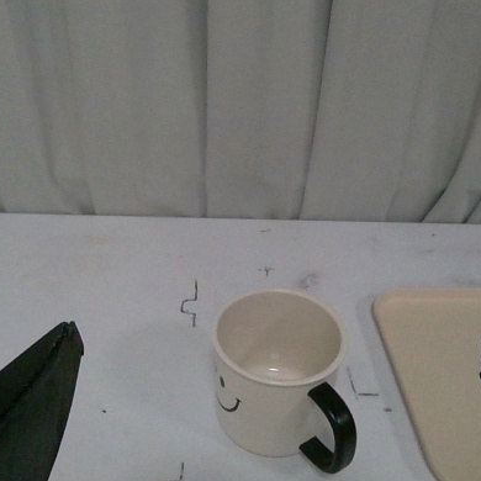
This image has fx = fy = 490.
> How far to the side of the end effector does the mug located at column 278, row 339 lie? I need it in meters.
0.033 to the right
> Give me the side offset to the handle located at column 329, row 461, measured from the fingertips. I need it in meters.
0.060 to the right
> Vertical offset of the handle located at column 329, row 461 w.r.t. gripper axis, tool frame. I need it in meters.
0.231 down
